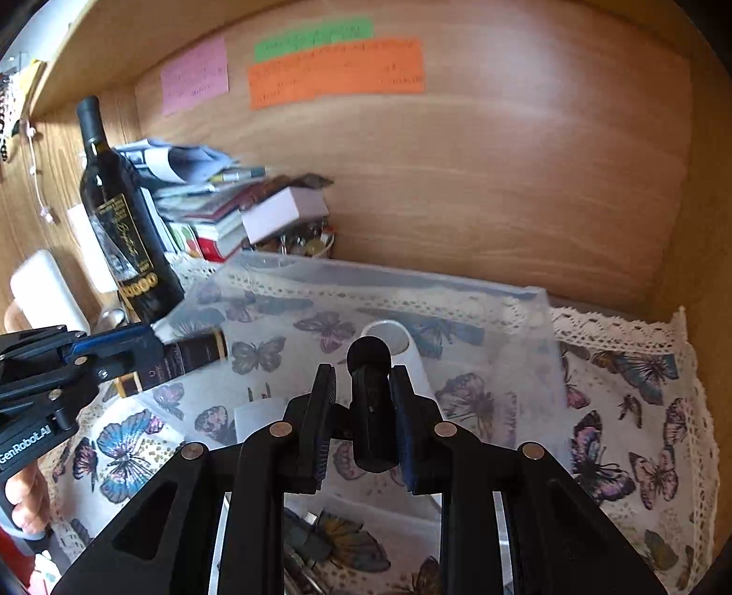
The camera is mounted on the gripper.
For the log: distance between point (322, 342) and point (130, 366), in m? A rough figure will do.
0.17

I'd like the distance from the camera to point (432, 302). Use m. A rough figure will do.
0.27

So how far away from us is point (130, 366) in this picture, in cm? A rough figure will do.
10

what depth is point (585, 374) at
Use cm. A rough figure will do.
19

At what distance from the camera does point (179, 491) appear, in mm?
48

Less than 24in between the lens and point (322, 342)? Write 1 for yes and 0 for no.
1

